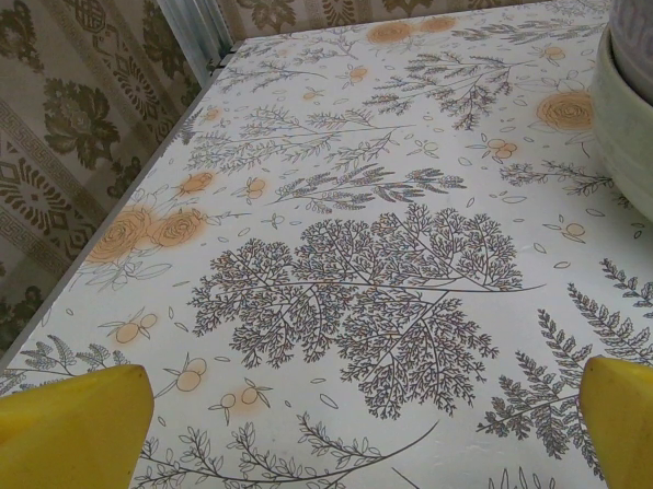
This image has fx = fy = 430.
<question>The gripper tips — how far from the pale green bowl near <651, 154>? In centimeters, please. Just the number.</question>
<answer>12.1</answer>
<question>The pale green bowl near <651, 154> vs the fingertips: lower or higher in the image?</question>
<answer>higher</answer>
